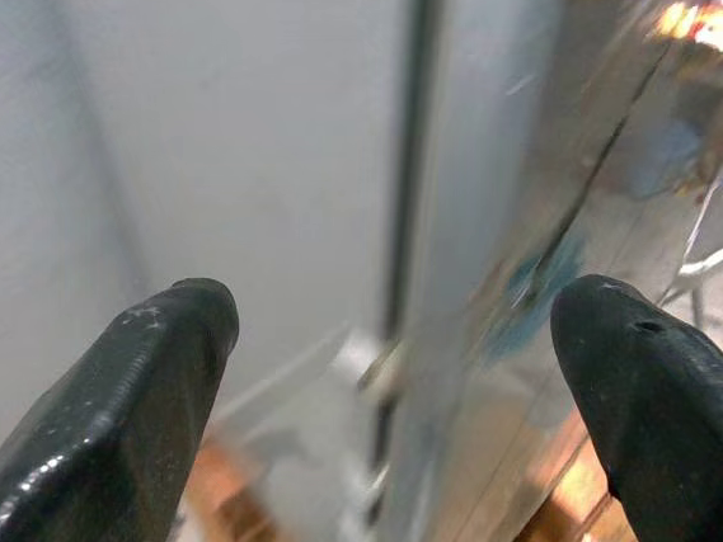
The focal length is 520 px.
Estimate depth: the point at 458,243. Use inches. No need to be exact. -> 7 inches.
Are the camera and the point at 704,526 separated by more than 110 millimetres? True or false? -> False.
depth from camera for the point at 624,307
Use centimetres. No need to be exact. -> 8 centimetres.
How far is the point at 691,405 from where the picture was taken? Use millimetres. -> 63 millimetres.
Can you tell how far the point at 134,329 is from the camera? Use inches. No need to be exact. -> 3 inches.
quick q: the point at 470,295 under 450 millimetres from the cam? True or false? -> True.
